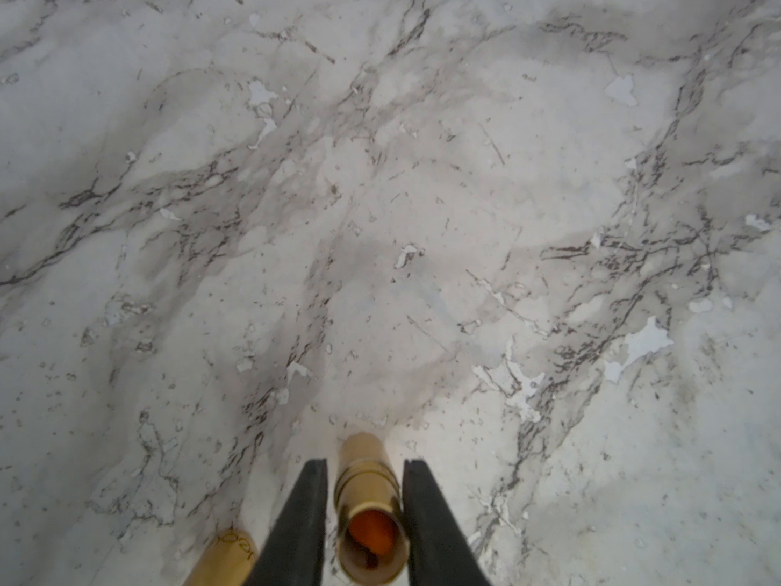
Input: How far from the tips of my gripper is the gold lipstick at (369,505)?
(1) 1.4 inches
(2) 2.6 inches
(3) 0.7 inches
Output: (3) 0.7 inches
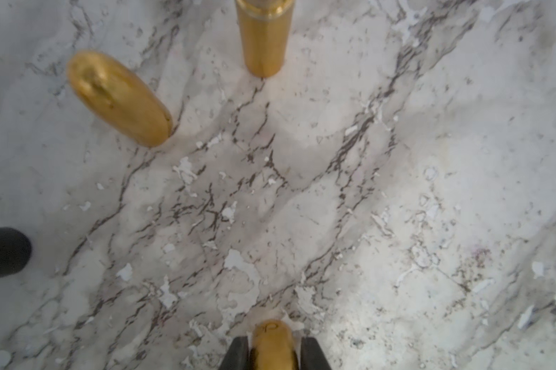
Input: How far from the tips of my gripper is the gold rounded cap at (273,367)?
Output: 0.6 inches.
